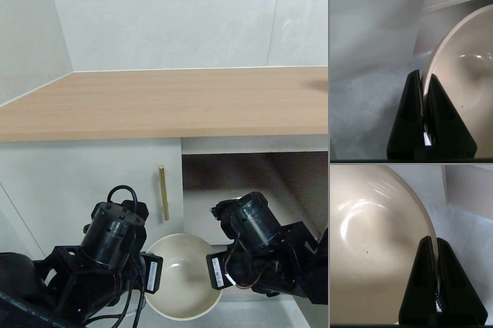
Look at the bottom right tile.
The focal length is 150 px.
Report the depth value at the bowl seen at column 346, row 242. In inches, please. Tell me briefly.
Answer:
Around 6.9 in.
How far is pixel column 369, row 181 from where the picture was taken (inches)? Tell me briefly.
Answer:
5.5 in from the camera.
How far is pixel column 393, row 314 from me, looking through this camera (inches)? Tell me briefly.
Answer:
Pixel column 393, row 314 sits about 5.5 in away.
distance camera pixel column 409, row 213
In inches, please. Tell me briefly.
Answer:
It's 5.5 in away.
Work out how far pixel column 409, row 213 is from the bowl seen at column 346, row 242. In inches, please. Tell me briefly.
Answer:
Approximately 3.3 in.
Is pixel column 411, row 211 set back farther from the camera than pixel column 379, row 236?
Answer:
nope
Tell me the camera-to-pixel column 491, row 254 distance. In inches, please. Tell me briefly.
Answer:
Estimated at 22.6 in.
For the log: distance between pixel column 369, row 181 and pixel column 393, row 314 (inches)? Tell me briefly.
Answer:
Somewhere around 5.0 in.
